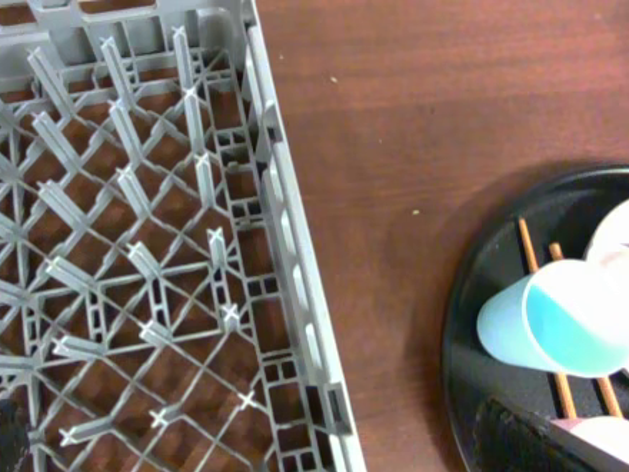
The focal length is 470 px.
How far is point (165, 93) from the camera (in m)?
0.424
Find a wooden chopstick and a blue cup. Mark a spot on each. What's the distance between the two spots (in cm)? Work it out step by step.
Wooden chopstick: at (565, 398), depth ≈ 36.6 cm
Blue cup: at (559, 322), depth ≈ 34.0 cm
Gap across the image ≈ 6.7 cm
Depth gap = 36.6 - 34.0 = 2.6 cm
Straight-line distance = √(gap across the image² + depth gap²) = √(6.7² + 2.6²) = 7.2 cm
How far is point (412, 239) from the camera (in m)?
0.407
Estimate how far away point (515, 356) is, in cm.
32.9
